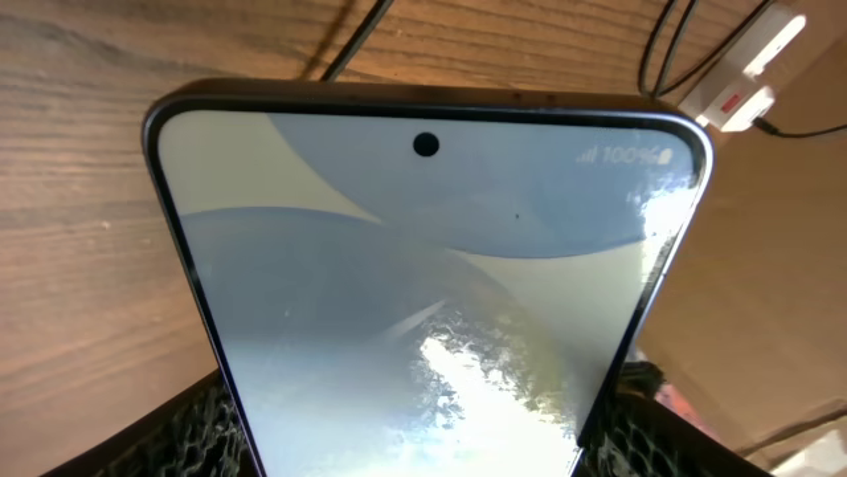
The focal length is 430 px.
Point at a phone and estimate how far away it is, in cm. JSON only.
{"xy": [428, 231], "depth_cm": 6.5}
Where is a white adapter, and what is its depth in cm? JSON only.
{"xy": [728, 100], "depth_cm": 40.9}
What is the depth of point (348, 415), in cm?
8.8
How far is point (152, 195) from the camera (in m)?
0.17
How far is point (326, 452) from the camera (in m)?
0.10
